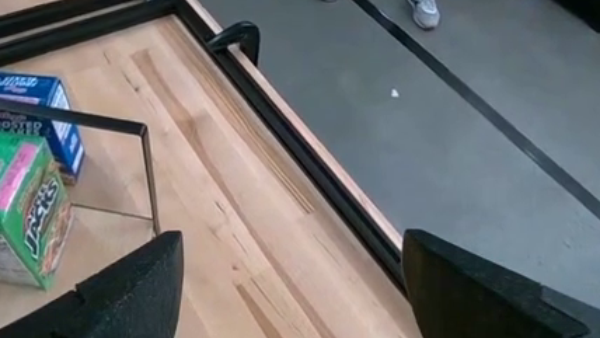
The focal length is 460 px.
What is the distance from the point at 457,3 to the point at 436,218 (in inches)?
49.80

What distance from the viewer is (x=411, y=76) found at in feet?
6.37

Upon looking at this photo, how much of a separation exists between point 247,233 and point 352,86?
145.1cm

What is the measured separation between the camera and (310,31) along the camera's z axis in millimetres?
2008

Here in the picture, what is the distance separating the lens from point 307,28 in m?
2.02

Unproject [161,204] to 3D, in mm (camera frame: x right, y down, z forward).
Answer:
(-150, 38, 482)

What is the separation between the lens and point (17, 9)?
0.61 metres

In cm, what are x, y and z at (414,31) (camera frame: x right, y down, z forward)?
(50.9, -62.0, 212.0)

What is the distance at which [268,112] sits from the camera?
567mm

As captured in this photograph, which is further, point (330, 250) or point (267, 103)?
point (267, 103)

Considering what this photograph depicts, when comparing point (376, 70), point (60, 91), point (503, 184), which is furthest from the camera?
point (376, 70)

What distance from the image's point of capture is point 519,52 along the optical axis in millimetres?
2153

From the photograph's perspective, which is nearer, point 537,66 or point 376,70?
point 376,70

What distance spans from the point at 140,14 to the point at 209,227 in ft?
1.14

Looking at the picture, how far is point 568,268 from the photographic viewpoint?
1.54 meters

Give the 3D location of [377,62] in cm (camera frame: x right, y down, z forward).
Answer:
(32.1, -44.7, 196.1)

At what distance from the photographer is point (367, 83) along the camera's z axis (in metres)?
1.88

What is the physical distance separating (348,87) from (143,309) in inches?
71.44

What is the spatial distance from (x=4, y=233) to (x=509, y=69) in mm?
2155

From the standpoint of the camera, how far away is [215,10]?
1989 mm

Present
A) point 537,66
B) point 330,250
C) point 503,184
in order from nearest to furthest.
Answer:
point 330,250, point 503,184, point 537,66

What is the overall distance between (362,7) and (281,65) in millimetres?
583

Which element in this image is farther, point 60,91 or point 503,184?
point 503,184
